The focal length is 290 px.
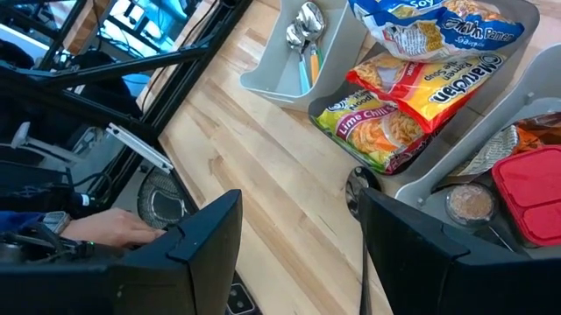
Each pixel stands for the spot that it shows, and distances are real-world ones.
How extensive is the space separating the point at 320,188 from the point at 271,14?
36.5 cm

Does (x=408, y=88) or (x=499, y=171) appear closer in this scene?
(x=499, y=171)

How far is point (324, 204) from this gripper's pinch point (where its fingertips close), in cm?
28.0

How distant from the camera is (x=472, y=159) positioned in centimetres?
28.2

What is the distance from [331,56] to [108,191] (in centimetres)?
62.4

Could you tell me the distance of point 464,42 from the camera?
24.0cm

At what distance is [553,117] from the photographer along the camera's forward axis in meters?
0.243

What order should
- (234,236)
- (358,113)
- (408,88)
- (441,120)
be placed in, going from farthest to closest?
(358,113) > (408,88) > (441,120) > (234,236)

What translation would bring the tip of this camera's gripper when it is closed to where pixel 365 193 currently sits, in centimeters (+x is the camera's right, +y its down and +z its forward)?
(2.0, -0.5, -0.8)

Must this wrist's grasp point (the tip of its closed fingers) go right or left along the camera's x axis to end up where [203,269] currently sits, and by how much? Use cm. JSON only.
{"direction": "left", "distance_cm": 2.8}

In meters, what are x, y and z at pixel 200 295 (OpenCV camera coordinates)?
(-0.018, 0.032, 0.065)

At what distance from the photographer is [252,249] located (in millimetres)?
425

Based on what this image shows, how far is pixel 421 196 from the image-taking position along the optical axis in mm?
294

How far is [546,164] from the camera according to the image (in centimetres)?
20.4

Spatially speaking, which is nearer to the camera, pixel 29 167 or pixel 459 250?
pixel 459 250

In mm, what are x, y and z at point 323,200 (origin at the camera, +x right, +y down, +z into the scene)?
(60, 61, 383)

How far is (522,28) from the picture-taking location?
25.5 cm

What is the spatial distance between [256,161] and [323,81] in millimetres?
179

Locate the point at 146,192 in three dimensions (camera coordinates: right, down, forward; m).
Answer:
(-0.534, 0.151, 1.154)

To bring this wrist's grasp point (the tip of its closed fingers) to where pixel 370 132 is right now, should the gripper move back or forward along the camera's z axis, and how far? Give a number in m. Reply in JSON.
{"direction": "forward", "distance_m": 0.176}

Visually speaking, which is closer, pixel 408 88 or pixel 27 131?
pixel 408 88

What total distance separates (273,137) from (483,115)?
11.03 inches

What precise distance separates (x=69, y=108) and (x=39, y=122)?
5.277 ft

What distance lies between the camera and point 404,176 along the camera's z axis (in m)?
0.329

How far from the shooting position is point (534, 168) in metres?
0.207

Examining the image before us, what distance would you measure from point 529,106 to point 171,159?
58.1 centimetres

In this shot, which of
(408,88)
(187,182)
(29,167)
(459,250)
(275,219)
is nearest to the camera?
(459,250)
